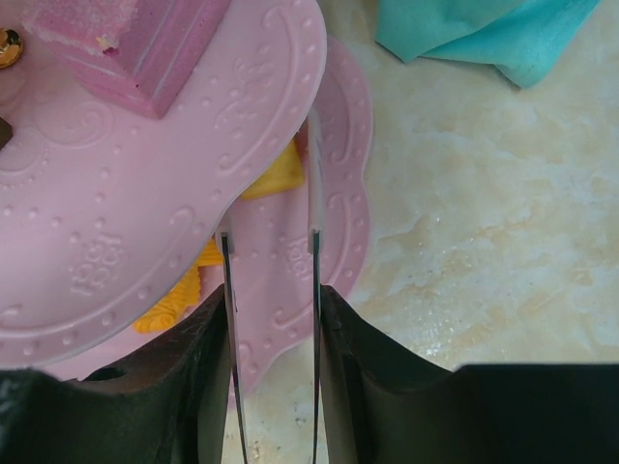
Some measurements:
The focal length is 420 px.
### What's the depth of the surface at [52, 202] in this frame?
0.112 m.

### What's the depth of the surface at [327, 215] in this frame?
0.204 m.

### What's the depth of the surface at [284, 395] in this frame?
0.200 m.

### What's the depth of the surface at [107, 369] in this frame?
0.075 m.

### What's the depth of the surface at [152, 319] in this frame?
0.194 m.

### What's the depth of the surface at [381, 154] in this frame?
0.228 m.

